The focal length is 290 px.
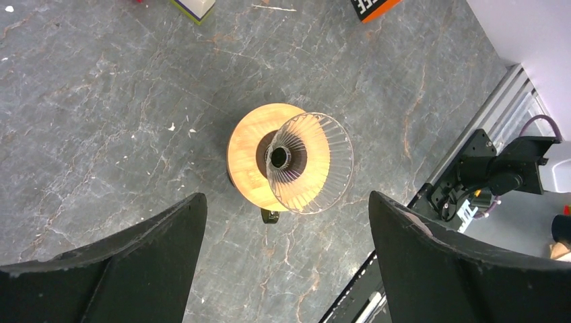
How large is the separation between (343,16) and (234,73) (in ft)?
0.693

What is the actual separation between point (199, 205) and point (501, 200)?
67.3 cm

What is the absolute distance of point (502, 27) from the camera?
0.597m

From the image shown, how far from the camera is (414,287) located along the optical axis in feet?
0.310

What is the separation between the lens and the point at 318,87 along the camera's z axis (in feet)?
1.481

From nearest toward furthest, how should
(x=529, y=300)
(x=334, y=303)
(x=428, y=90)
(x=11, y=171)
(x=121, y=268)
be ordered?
(x=529, y=300) < (x=121, y=268) < (x=11, y=171) < (x=334, y=303) < (x=428, y=90)

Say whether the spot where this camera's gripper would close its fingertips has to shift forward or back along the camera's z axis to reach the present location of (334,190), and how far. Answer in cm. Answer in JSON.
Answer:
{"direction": "forward", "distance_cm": 15.1}

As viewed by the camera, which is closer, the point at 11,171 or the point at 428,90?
the point at 11,171

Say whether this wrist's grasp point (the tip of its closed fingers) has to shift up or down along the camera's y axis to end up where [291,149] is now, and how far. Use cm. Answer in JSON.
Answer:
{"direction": "up", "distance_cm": 3.3}

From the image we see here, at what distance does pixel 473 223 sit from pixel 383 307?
0.840 ft

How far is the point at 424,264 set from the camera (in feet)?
0.285

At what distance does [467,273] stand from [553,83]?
80.4cm

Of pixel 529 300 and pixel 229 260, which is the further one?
pixel 229 260

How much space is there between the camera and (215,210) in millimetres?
387

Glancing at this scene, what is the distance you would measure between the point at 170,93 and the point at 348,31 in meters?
0.297

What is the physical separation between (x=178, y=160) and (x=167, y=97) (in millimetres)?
82

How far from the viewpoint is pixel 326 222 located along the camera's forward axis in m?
0.449

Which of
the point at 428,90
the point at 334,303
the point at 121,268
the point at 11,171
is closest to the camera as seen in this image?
the point at 121,268

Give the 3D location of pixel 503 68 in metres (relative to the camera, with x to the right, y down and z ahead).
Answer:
(0.463, -0.205, 0.627)

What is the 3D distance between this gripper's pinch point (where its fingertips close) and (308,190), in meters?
0.187

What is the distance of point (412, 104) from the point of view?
52.3 centimetres

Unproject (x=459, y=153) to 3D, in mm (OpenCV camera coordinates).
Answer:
(326, -17, 558)

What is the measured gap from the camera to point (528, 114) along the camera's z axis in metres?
0.651

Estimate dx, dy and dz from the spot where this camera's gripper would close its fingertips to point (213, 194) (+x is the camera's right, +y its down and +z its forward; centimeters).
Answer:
(-10.0, 2.5, 23.8)

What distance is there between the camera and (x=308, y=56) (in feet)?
1.466

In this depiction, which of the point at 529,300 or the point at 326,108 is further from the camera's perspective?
the point at 326,108

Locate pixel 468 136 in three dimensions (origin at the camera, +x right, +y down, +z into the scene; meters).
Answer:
(0.353, -0.051, 0.574)
